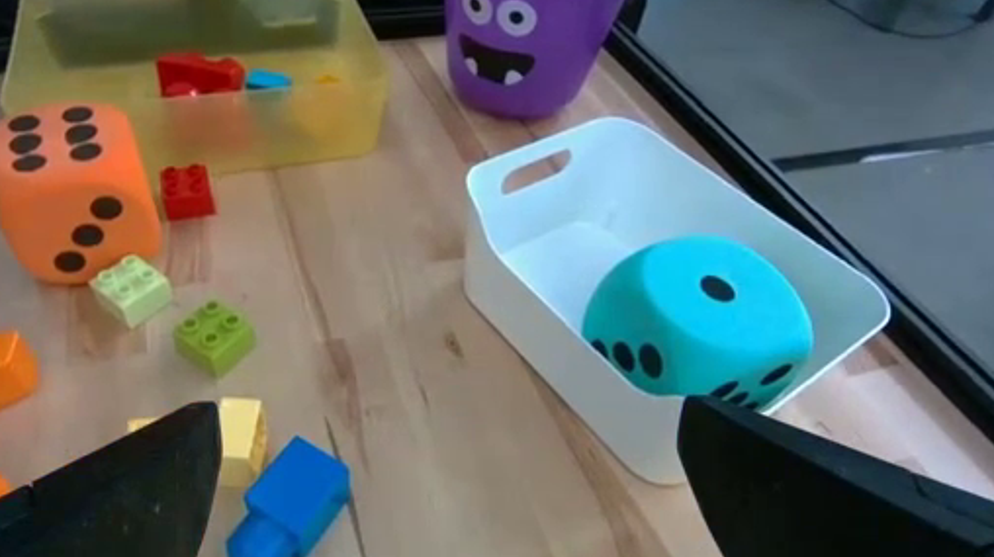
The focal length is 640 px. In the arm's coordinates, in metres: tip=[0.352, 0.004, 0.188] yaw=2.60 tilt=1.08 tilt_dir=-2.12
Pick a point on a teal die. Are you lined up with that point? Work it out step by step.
Teal die: pixel (701, 327)
Going straight down, the gripper lands: below the image
Gap right in the image ≈ 0.123 m
Gap up in the image ≈ 0.130 m
Image right, in the arm's axes = (cos(yaw), sin(yaw)) = (cos(2.60), sin(2.60)) = (-0.857, 0.516)
Image up, in the arm's axes = (-sin(yaw), cos(yaw)) = (-0.516, -0.857)
Move = gap right · image right + gap up · image up = 0.123 · (-0.857, 0.516) + 0.130 · (-0.516, -0.857) = (-0.172, -0.048) m
Target = tip + move = (0.352, 0.004) + (-0.172, -0.048) = (0.180, -0.044) m
Length of the move = √((-0.172)² + (-0.048)²) = 0.179 m
Lined up (within 0.02 m)? 0.179 ≥ 0.02, so no
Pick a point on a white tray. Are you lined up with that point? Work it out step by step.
White tray: pixel (537, 214)
Going straight down, the gripper lands: below the image
Gap right in the image ≈ 0.077 m
Gap up in the image ≈ 0.275 m
Image right, in the arm's axes = (cos(yaw), sin(yaw)) = (cos(2.60), sin(2.60)) = (-0.857, 0.516)
Image up, in the arm's axes = (-sin(yaw), cos(yaw)) = (-0.516, -0.857)
Move = gap right · image right + gap up · image up = 0.077 · (-0.857, 0.516) + 0.275 · (-0.516, -0.857) = (-0.208, -0.196) m
Target = tip + move = (0.352, 0.004) + (-0.208, -0.196) = (0.144, -0.192) m
Length of the move = √((-0.208)² + (-0.196)²) = 0.286 m
Lined up (within 0.02 m)? 0.286 ≥ 0.02, so no
